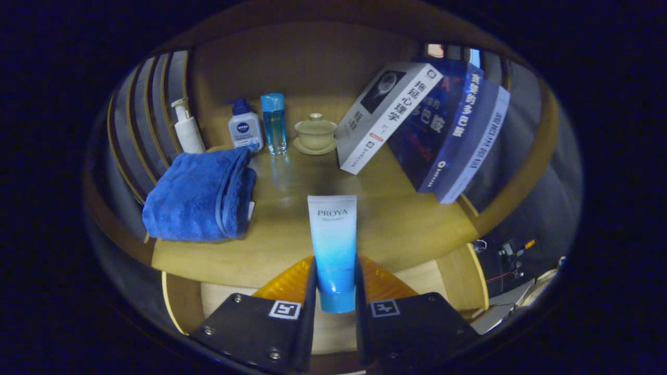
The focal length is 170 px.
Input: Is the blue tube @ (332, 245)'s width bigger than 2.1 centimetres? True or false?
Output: true
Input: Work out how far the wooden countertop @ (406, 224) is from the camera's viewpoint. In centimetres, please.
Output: 22.3 centimetres
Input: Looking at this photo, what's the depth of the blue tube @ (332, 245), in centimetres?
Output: 12.3 centimetres
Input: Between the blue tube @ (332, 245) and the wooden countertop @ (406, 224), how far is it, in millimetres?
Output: 143 millimetres
